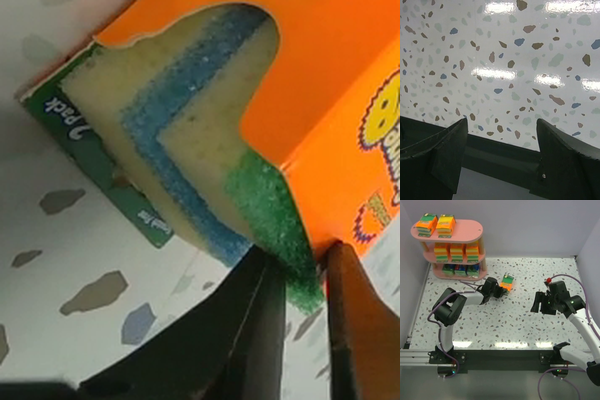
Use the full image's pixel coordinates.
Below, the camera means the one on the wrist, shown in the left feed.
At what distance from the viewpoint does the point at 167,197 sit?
13.2 centimetres

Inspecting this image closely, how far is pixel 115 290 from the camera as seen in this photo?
0.574 feet

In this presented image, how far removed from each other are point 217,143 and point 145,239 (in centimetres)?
6.7

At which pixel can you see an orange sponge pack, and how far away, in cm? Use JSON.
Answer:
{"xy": [347, 22], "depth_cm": 11.0}

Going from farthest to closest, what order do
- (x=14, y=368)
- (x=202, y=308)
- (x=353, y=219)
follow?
(x=14, y=368) → (x=353, y=219) → (x=202, y=308)

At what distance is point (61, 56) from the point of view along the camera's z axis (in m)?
0.12

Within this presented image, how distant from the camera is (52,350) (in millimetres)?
170

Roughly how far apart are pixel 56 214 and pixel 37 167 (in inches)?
0.57

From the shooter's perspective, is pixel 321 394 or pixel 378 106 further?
pixel 321 394

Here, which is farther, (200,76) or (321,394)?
(321,394)

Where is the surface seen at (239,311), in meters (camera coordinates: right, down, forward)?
(0.006, 0.017, 0.102)

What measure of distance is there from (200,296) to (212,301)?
0.340 feet

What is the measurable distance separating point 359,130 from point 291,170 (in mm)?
19

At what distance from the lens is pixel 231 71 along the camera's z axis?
114mm

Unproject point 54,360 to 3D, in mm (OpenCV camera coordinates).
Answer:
(-34, 38, 172)

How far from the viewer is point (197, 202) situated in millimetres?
126

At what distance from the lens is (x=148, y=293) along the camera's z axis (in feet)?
0.61

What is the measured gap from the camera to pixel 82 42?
4.91 inches
